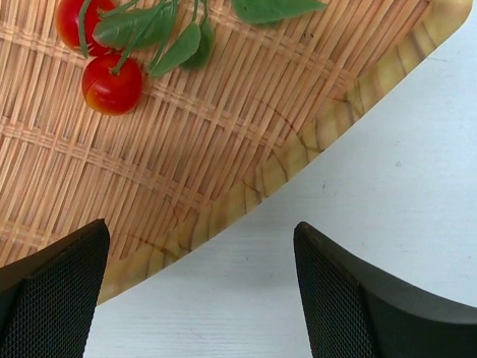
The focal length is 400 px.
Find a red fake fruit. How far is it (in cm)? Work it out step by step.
Location: (111, 94)
Endpoints: (81, 84), (142, 84)
Size in the image = 142 - 81 = 61 px
True size: about 2.3 cm
Distance from the camera = focal length * true size / size in the image = 400 * 2.3 / 61 = 15.1 cm
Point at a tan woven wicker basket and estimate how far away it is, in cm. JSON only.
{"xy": [5, 164], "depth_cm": 17.5}
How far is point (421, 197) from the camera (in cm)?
20.6
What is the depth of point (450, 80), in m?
0.18
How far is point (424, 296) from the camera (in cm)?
8.2
